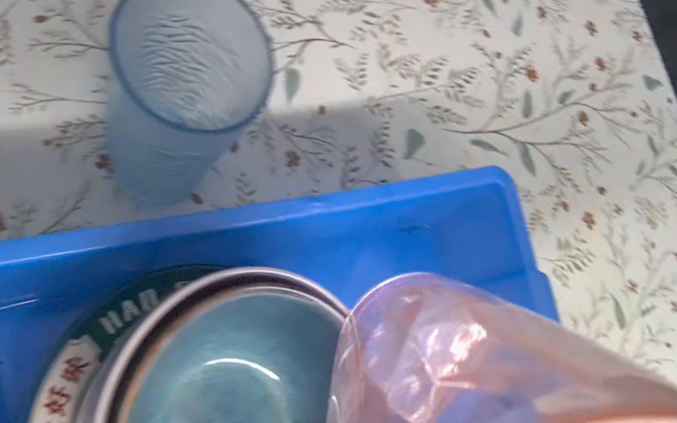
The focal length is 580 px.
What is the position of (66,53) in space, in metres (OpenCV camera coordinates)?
(-0.189, -0.101, 0.412)

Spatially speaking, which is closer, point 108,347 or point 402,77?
point 108,347

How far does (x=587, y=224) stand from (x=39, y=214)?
49.4 centimetres

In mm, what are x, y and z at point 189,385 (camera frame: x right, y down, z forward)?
(-79, 87, 300)

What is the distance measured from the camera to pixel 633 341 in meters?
0.575

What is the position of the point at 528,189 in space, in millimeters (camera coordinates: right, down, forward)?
(182, -18, 568)

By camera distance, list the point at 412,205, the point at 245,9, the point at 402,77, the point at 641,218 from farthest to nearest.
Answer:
1. the point at 641,218
2. the point at 402,77
3. the point at 412,205
4. the point at 245,9

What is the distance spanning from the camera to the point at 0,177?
372mm

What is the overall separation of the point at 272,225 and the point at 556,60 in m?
0.421

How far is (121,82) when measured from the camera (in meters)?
0.280

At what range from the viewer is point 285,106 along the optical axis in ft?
1.568

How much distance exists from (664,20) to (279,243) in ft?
2.100

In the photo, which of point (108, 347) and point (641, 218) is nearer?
point (108, 347)

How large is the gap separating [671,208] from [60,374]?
24.61 inches

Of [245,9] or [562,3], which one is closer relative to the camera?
[245,9]

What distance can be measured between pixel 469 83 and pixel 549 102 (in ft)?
0.324

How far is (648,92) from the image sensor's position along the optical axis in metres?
0.683

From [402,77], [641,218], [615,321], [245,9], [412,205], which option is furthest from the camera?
[641,218]

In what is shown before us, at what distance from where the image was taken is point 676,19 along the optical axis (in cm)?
75.8

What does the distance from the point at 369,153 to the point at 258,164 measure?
0.329 ft

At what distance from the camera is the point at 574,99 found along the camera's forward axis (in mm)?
627

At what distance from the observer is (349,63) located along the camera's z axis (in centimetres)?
51.5

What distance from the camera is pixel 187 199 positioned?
0.423m
